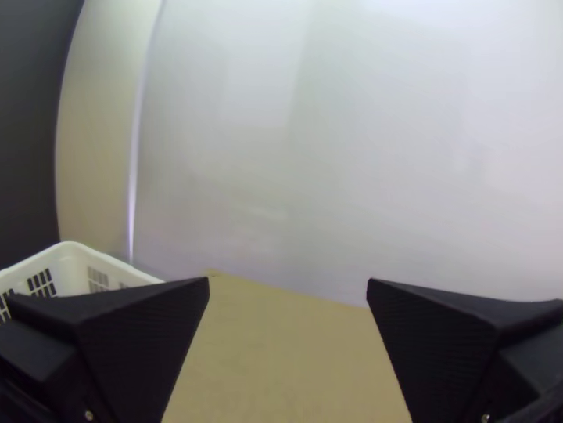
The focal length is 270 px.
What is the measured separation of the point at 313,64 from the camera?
0.581m

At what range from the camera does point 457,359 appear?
0.050 meters

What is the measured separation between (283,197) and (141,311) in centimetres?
61.8

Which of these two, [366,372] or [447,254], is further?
[447,254]

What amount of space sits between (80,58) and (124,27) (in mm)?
283

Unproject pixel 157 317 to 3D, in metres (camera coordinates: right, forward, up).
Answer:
(-0.036, 0.068, -0.031)

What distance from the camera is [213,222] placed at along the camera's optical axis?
0.735m

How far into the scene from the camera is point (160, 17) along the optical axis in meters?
0.628

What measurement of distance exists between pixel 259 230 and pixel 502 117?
731 millimetres

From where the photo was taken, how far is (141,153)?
745 millimetres

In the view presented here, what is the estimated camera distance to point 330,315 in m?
0.520

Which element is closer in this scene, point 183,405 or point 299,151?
point 183,405

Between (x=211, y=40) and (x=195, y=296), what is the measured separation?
743 mm

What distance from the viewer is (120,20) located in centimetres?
65.7

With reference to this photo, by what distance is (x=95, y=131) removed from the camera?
2.552 feet

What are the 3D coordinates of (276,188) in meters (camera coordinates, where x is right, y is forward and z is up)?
(-0.013, 0.674, 0.058)

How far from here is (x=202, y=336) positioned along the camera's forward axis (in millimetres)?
399

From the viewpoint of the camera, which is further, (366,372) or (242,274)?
(242,274)

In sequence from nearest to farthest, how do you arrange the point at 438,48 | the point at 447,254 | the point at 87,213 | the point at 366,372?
the point at 366,372 → the point at 438,48 → the point at 447,254 → the point at 87,213

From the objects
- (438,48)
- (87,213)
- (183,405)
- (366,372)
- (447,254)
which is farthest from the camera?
(87,213)

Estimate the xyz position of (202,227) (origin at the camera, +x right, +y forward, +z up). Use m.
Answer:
(-0.224, 0.747, -0.045)

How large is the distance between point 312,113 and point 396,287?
589 millimetres

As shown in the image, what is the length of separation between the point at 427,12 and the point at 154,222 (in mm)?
994
